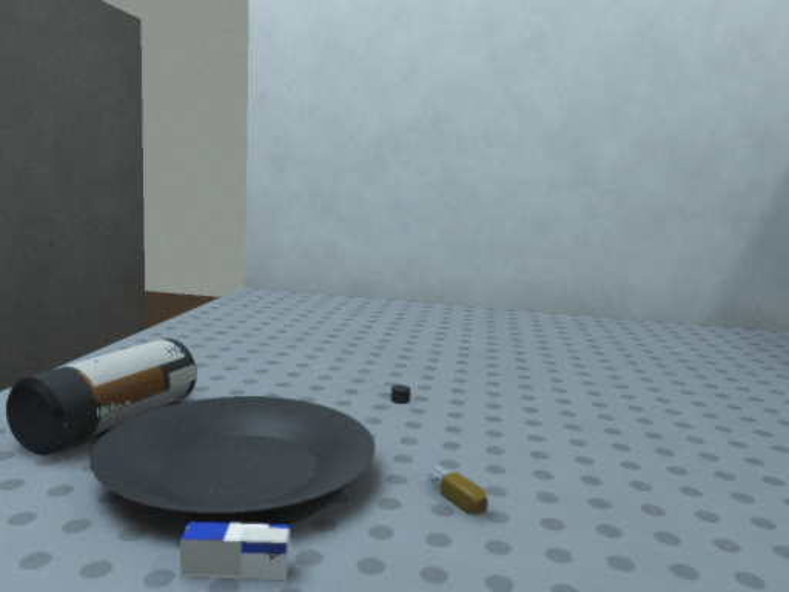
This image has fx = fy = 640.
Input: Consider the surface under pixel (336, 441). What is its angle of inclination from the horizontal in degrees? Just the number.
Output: 25
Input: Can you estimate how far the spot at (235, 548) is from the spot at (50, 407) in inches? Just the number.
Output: 7
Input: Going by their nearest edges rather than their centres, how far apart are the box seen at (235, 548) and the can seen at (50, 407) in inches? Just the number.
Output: 6
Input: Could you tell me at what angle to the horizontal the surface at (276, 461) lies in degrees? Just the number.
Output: 0
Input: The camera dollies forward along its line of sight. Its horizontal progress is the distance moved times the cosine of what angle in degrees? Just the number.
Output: 10
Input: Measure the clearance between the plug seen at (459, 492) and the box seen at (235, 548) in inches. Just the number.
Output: 4
